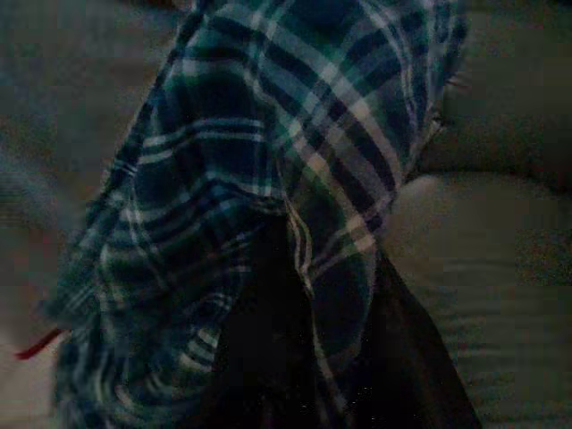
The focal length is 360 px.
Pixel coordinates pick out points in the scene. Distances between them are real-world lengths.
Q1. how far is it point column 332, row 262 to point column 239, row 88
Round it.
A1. about 0.04 meters

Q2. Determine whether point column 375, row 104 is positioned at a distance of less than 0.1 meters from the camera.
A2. yes

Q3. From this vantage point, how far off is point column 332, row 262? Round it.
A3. about 0.06 meters

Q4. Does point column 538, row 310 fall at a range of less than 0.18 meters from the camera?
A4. no

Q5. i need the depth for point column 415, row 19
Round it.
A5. about 0.07 meters

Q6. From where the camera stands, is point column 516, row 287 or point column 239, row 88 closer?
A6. point column 239, row 88

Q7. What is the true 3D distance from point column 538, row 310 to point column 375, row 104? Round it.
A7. about 0.42 meters

